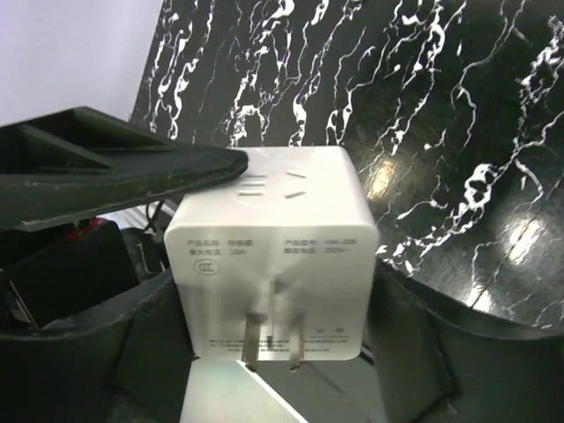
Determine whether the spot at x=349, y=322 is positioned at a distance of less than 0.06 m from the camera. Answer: No
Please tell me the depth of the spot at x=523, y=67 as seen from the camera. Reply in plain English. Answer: 0.304 m from the camera.
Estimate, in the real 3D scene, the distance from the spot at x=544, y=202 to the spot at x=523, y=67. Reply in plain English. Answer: Approximately 0.121 m.
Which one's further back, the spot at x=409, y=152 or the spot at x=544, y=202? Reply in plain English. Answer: Looks like the spot at x=409, y=152.
